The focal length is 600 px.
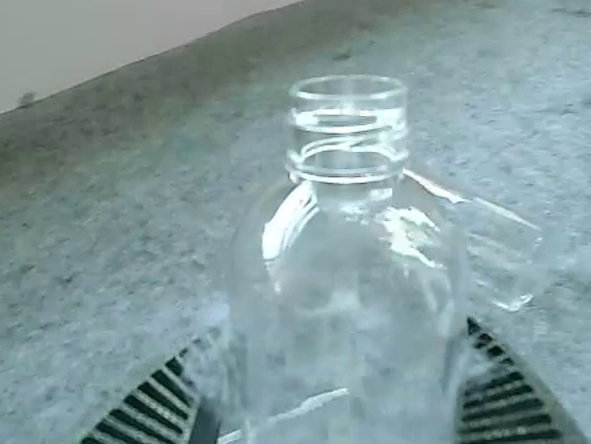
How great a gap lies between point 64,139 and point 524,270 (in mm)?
305

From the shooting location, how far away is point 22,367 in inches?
10.12

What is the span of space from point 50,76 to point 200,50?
12.9 centimetres

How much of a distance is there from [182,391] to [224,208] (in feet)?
0.79

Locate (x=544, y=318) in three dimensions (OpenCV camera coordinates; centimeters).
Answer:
(11.0, 4.3, 27.1)

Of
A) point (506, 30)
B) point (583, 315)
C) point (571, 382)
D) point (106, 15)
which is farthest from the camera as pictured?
point (506, 30)

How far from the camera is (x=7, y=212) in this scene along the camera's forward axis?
34.9cm

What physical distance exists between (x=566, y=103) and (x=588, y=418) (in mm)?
261

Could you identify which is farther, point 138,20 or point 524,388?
point 138,20

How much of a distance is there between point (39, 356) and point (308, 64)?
32.6 centimetres

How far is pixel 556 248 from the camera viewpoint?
0.31 meters

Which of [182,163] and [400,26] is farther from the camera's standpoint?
[400,26]

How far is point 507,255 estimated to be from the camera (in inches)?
11.97

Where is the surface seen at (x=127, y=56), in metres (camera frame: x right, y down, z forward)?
(-0.141, -0.139, 0.505)

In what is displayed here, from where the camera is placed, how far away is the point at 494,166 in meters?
0.37

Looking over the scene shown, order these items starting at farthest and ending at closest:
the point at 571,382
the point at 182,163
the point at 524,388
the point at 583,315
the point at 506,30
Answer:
the point at 506,30, the point at 182,163, the point at 583,315, the point at 571,382, the point at 524,388

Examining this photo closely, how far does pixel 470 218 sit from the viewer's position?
0.33 metres

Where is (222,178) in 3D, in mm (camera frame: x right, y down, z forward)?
(-45, -27, 370)

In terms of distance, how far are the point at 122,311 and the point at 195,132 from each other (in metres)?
0.17

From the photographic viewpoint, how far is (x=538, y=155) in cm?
37.6

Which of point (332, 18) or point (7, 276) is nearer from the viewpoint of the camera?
point (7, 276)

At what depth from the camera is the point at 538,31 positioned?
529 millimetres

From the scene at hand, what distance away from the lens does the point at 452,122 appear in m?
0.41
